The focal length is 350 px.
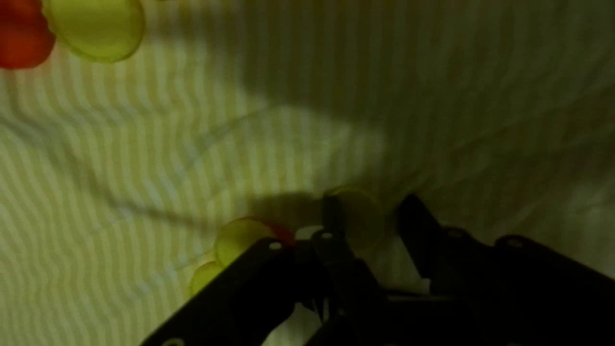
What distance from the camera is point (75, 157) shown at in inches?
6.25

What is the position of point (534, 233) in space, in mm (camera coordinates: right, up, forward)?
(99, -25, 155)

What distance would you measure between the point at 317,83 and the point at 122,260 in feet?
0.432

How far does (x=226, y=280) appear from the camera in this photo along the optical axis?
3.98 inches

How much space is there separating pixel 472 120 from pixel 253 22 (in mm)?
91

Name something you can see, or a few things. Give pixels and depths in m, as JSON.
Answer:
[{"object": "yellow disc", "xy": [363, 221], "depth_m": 0.159}]

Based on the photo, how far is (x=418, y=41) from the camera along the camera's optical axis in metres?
0.127

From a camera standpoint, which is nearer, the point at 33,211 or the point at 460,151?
the point at 460,151

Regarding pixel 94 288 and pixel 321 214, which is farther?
pixel 94 288

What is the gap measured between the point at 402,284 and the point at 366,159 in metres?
0.071

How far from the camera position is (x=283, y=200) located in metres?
0.161

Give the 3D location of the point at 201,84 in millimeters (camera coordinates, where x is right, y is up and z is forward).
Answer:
(-43, 36, 140)

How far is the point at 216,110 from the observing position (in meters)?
0.144

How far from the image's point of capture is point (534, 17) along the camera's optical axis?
0.119m

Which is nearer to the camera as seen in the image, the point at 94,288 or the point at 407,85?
the point at 407,85

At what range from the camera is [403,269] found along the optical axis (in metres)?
0.174

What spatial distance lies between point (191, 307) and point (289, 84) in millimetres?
87

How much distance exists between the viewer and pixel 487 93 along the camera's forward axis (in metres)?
0.133
